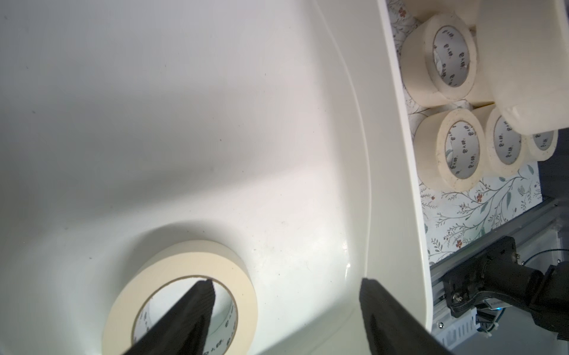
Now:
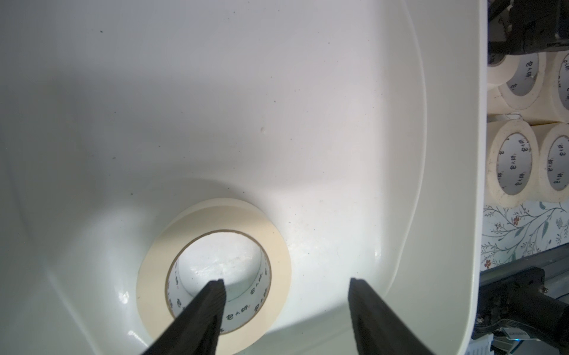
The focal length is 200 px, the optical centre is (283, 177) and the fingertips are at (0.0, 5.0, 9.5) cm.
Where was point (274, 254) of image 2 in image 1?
[237, 289]
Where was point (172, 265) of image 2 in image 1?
[138, 316]
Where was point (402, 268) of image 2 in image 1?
[370, 268]
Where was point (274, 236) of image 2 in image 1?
[234, 271]
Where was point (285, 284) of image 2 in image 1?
[253, 313]
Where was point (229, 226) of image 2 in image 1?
[188, 272]
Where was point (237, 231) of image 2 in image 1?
[197, 276]
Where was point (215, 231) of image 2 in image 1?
[178, 279]
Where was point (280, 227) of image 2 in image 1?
[245, 257]
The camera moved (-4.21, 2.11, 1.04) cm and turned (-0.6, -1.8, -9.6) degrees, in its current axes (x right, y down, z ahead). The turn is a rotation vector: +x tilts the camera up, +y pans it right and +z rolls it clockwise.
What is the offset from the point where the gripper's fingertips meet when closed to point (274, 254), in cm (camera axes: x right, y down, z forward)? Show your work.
In image 1: (237, 289)
Lens distortion: small
With the camera's turn undone = (237, 289) rotated by (0.6, 1.8, 9.6) degrees = (226, 277)
Disparity in x = 226 - 274 = -48 px
Pixels from centre = 226 - 283 = -57 px
Depth = (focal length × move right - pixels from centre × move ahead) / disparity = (200 × (-4.21) - (-57) × 1.04) / (-48) = (-842 - (-59.28)) / (-48) = -782.72 / (-48) = 16.3 cm
Right of the camera ≈ -0.8 cm
Down from the camera ≈ 5.9 cm
Offset = (right, down, depth) - fingertips = (-0.8, 5.9, 16.3) - (0.0, 5.0, 9.5) = (-0.8, 0.9, 6.8) cm
Between the fingers? no
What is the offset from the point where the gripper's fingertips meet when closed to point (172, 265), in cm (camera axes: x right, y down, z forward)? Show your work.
In image 1: (138, 316)
Lens distortion: small
With the camera's turn undone = (138, 316) rotated by (0.6, 1.8, 9.6) degrees = (128, 285)
Disparity in x = 128 - 172 = -44 px
Pixels from centre = 128 - 283 = -155 px
Depth = (focal length × move right - pixels from centre × move ahead) / disparity = (200 × (-4.21) - (-155) × 1.04) / (-44) = (-842 - (-161.2)) / (-44) = -680.8 / (-44) = 15.5 cm
Right of the camera ≈ -8.7 cm
Down from the camera ≈ 6.5 cm
Offset = (right, down, depth) - fingertips = (-8.7, 6.5, 15.5) - (0.0, 5.0, 9.5) = (-8.7, 1.5, 6.0) cm
Between the fingers? no
